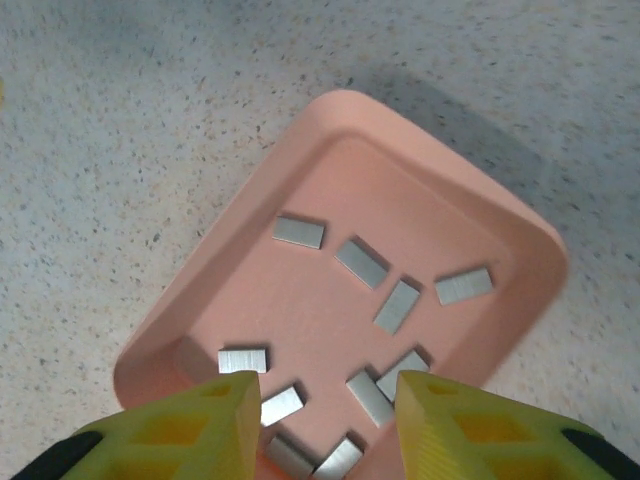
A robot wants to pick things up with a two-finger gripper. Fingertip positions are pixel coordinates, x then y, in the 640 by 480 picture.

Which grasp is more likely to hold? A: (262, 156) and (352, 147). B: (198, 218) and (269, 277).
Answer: B

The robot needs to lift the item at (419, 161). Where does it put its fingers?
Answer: [[231, 177], [300, 229]]

